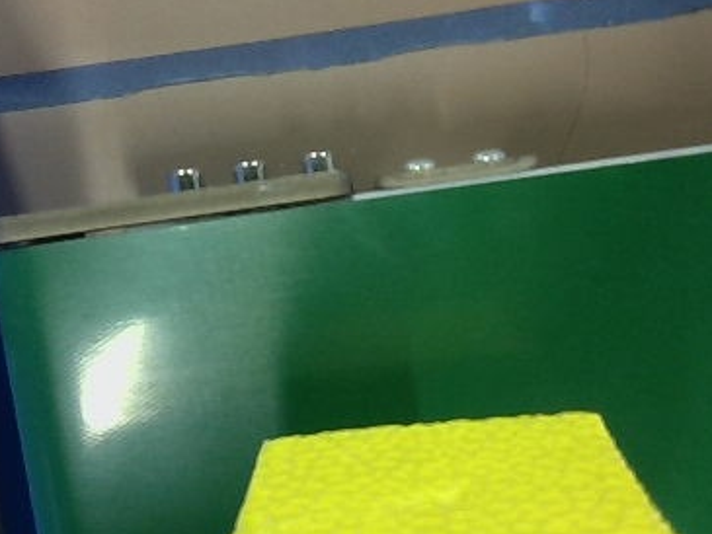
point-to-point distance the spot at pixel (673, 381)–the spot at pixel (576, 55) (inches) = 4.1
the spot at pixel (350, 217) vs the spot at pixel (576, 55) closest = spot at pixel (350, 217)
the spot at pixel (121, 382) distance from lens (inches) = 7.4
